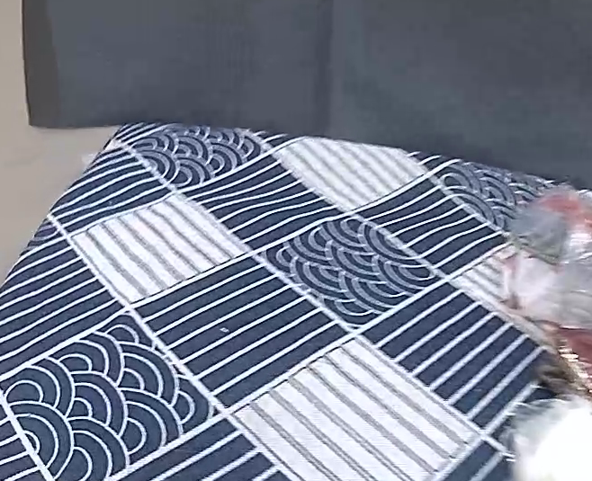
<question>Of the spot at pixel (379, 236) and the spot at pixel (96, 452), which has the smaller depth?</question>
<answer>spot at pixel (96, 452)</answer>
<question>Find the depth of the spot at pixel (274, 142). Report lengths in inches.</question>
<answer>15.0</answer>
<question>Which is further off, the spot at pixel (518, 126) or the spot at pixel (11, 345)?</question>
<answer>spot at pixel (518, 126)</answer>
